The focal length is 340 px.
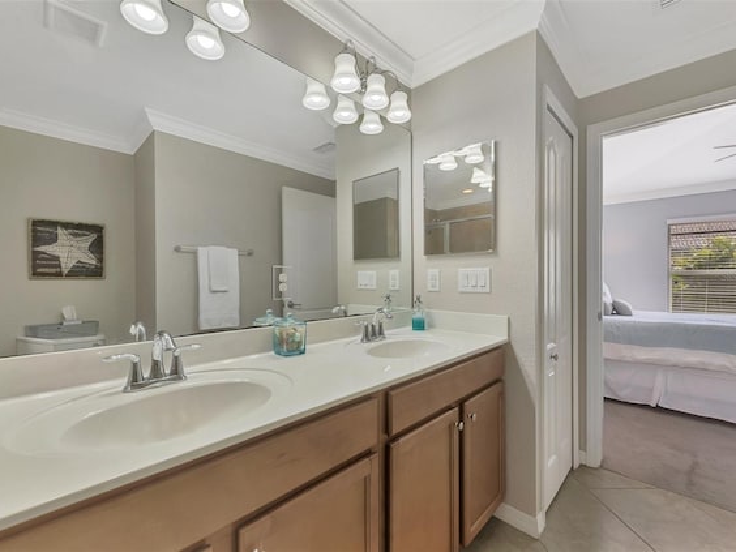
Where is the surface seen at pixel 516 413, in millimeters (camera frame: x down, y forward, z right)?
(634, 1632, 679)

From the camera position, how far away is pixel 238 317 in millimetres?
1287

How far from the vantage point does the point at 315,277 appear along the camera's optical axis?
161cm

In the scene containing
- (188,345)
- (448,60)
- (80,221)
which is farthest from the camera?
(448,60)

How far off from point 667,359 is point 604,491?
1.75 m

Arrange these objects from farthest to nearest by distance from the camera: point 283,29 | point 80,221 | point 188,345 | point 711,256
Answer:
point 711,256
point 283,29
point 188,345
point 80,221

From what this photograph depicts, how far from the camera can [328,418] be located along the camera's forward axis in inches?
33.1

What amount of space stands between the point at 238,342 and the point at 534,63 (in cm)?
172

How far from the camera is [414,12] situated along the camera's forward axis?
1.56m

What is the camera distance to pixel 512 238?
64.3 inches

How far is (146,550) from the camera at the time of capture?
21.7 inches

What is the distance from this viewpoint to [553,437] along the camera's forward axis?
1.82 metres

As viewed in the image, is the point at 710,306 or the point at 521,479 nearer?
the point at 521,479

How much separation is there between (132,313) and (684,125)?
414cm

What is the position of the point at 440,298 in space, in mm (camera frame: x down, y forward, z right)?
(121, 1899, 388)

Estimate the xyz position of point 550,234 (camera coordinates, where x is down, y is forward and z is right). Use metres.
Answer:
(-0.20, 1.73, 0.88)

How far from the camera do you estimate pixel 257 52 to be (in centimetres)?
135

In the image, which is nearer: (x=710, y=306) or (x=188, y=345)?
(x=188, y=345)

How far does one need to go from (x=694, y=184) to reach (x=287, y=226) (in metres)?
6.14

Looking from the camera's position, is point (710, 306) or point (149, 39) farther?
point (710, 306)

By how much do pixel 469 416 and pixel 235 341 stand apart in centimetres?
94

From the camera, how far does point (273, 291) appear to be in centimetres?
140

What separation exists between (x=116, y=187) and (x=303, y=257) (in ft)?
2.48
